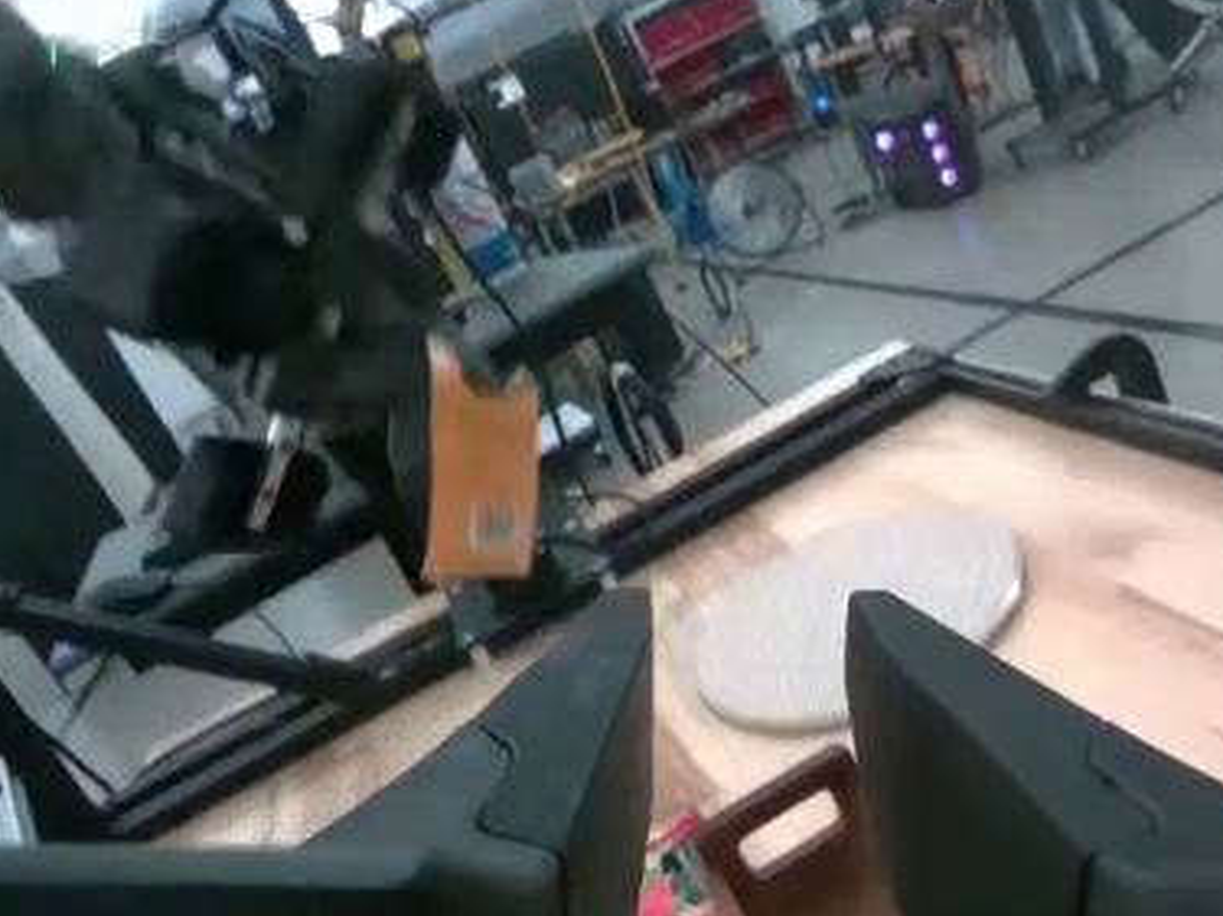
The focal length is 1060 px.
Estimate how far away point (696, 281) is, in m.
5.18
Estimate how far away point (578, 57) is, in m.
4.82
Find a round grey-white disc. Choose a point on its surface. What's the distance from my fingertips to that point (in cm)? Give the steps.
Where the fingertips would meet: at (752, 624), depth: about 10.9 cm
Round grey-white disc: at (940, 555), depth: about 60.7 cm
Ahead = object depth - fingertip depth = 60.7 - 10.9 = 49.8 cm
Right of the fingertips: about 15.6 cm
Down from the fingertips: about 4.5 cm
Straight-line distance = sqrt(ahead^2 + right^2 + down^2) = sqrt(49.8^2 + 15.6^2 + 4.5^2) = 52.4 cm
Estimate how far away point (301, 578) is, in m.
1.14
